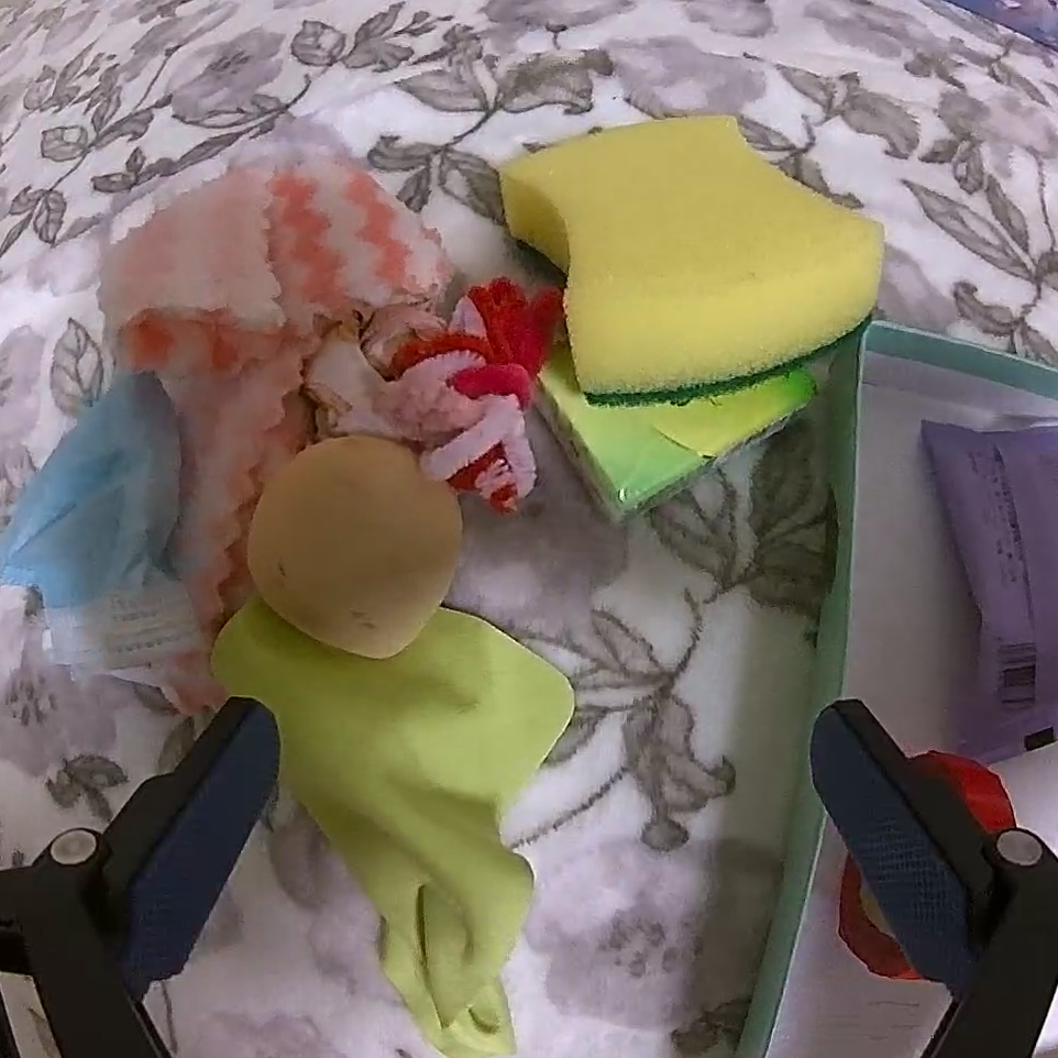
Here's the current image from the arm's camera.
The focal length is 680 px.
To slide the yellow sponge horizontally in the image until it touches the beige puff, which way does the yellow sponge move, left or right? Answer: left
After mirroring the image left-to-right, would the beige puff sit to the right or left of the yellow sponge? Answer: right
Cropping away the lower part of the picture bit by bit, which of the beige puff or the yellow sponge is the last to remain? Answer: the yellow sponge
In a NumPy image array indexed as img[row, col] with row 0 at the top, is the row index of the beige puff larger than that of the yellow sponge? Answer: yes
